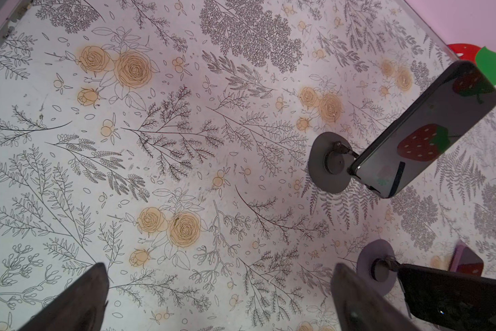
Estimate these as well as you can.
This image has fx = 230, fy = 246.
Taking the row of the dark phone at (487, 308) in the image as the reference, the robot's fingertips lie above it.
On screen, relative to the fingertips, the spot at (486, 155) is higher.
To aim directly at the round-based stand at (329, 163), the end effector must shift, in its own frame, down.
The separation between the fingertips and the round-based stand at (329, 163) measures 0.274 metres.
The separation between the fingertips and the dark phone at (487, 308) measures 0.336 metres.
